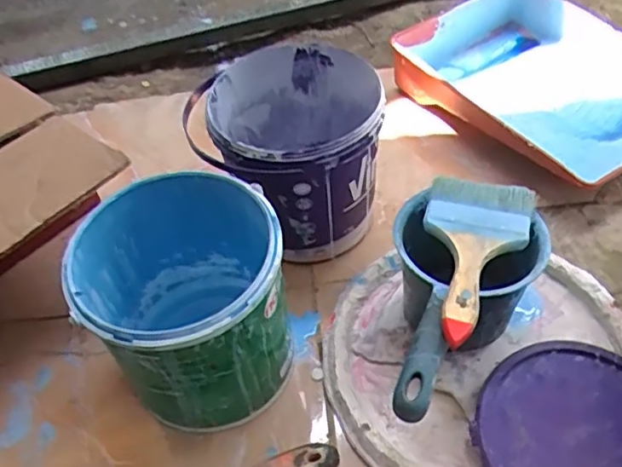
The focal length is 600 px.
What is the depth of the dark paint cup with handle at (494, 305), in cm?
56.2
